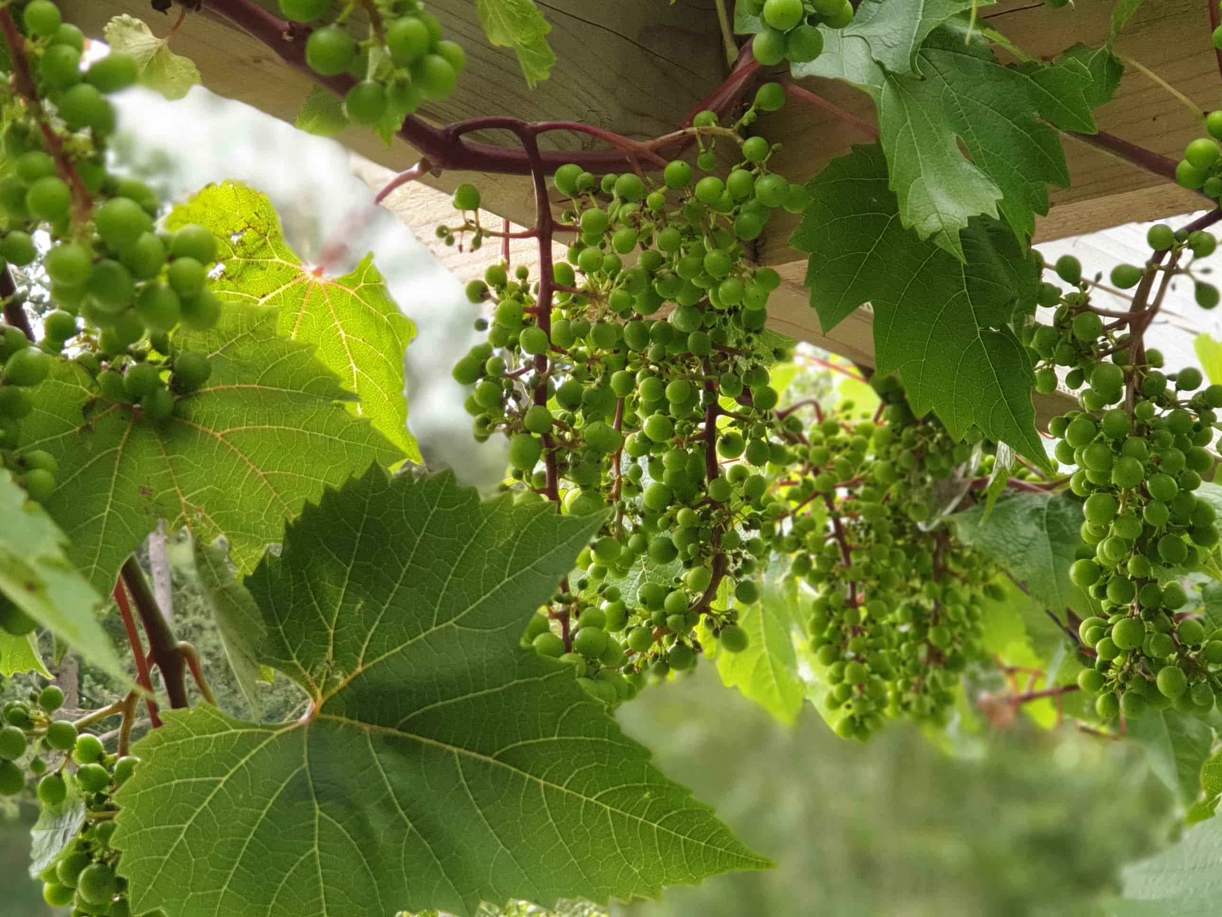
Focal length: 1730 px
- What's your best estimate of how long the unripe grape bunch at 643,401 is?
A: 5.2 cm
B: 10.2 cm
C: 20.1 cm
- C
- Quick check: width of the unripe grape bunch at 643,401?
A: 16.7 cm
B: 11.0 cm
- B
